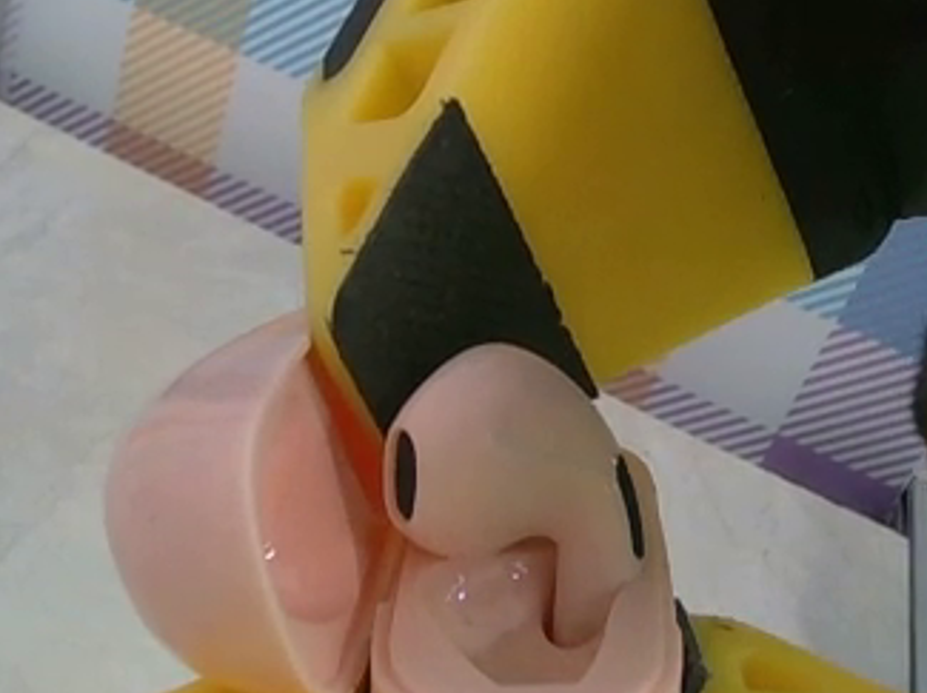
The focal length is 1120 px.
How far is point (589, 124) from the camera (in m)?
0.10
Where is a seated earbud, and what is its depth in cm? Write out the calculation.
Position in the image: (500, 454)
Endpoints: (409, 404), (639, 562)
Size in pixels = √((639 − 409)² + (562 − 404)²) = 279 px
Real size ≈ 2.0 cm
Distance = focal length × real size / size in pixels = 1120 × 2.0 / 279 = 8.0 cm
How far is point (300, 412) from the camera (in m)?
0.07
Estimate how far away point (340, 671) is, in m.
0.07
